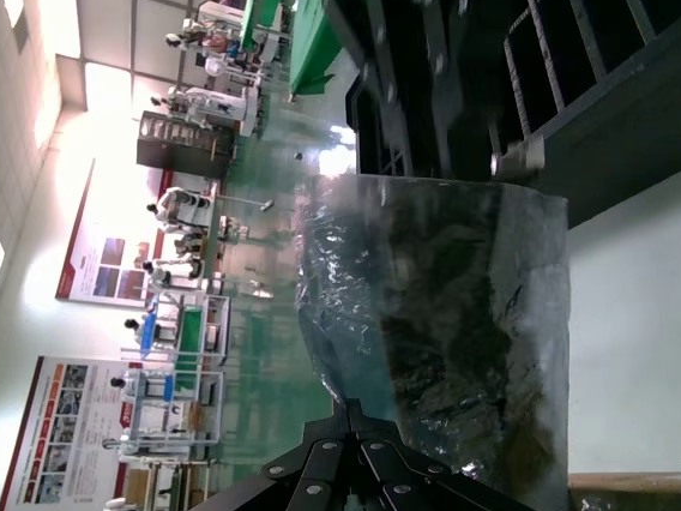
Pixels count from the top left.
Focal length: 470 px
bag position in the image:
(452, 316)
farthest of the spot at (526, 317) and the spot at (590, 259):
The spot at (590, 259).
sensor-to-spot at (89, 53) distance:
7.22 meters.
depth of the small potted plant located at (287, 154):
No small potted plant in this image.
